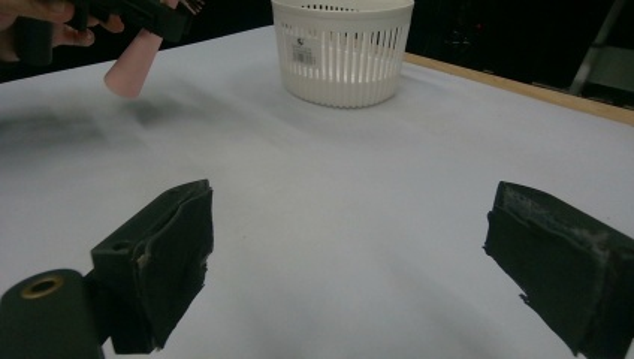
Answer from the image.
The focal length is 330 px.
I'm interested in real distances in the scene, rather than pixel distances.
d(point x=332, y=80, point x=94, y=287): 31 centimetres
depth gap point x=78, y=259 vs point x=570, y=234: 14 centimetres
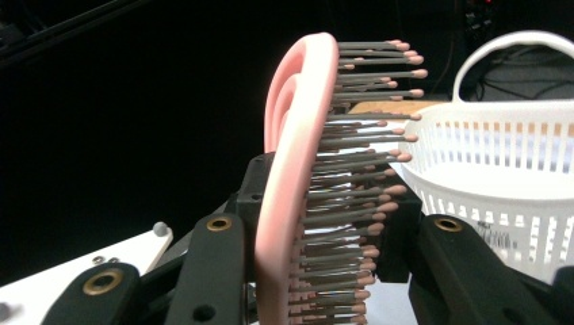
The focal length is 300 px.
d(point x=136, y=202, point x=450, y=107): 112 centimetres
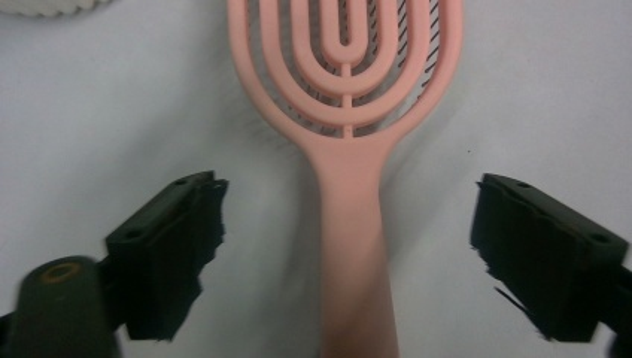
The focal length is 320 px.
d(point x=477, y=38, point x=330, y=309): 12 centimetres
